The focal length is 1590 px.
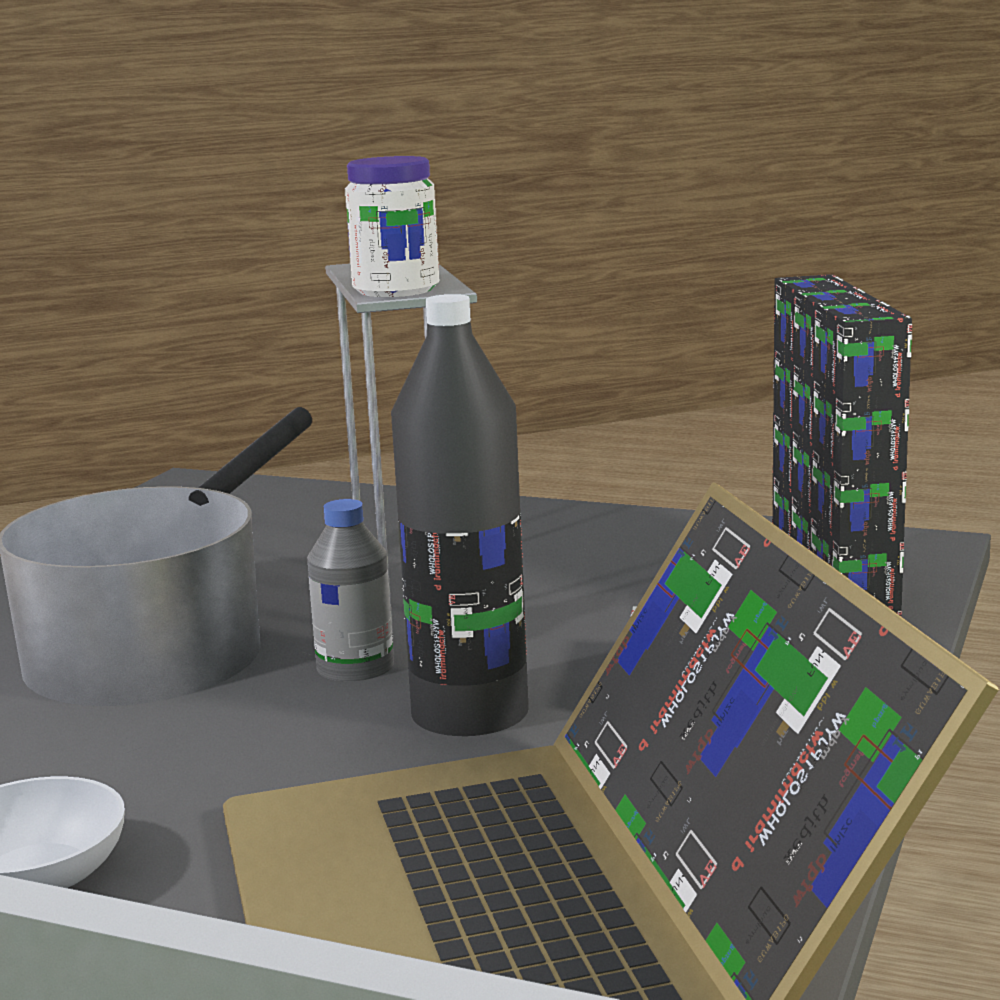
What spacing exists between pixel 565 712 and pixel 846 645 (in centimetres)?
35.1

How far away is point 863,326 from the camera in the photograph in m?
1.18

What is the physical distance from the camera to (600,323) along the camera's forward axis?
472.6cm

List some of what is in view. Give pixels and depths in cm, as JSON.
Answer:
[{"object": "pot", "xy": [143, 604], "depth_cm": 120.0}, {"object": "box", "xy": [842, 428], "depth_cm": 119.7}]

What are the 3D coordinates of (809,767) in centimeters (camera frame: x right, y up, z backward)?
(16.5, -14.2, -84.5)

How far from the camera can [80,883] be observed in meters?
0.98

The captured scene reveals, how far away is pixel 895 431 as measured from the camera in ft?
3.94

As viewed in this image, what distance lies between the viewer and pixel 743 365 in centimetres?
492.5

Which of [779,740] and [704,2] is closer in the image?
[779,740]

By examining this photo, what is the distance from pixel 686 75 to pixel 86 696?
3745mm

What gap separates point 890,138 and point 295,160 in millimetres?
1854

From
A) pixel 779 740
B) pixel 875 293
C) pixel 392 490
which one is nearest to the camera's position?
pixel 779 740

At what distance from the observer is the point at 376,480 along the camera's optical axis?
4.209 feet

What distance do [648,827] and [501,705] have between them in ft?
0.72

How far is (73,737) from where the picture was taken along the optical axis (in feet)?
3.85

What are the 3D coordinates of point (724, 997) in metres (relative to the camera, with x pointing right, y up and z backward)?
(0.116, -0.257, -0.821)

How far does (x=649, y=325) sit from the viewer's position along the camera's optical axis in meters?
4.78

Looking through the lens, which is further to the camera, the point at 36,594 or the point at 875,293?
the point at 875,293
